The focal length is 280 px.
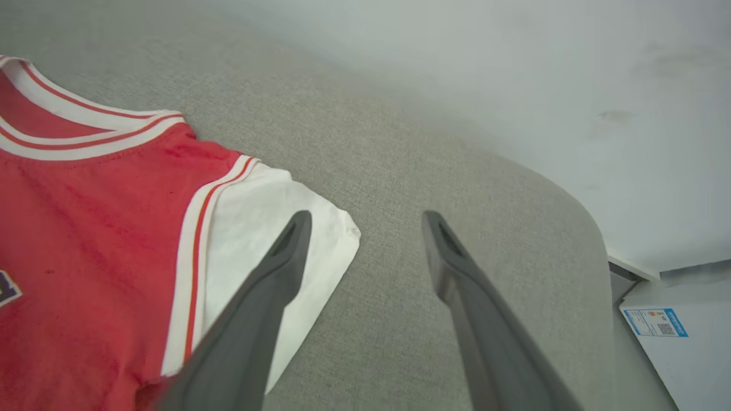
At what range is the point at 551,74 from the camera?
0.386 meters

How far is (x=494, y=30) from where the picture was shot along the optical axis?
0.368 meters

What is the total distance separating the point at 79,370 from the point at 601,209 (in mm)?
774

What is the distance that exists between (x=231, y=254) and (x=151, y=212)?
0.065 m

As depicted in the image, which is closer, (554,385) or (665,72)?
(554,385)

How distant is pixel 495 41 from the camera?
14.92 inches

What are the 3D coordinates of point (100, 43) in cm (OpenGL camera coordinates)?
(-24.9, 15.0, -25.0)

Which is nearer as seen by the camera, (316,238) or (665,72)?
(316,238)

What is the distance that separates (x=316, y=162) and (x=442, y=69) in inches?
11.93

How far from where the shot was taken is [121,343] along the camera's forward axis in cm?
16.3

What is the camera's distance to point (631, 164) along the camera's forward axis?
45.0cm

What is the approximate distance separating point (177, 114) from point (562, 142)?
0.551 meters

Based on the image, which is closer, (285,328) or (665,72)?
(285,328)

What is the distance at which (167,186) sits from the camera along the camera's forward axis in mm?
207

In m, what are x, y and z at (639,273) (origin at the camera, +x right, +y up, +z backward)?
(0.687, -0.178, -0.657)

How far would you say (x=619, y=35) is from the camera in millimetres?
322

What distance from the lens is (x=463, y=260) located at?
0.082 meters

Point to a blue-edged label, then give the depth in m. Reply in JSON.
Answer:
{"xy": [654, 323], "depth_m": 0.586}
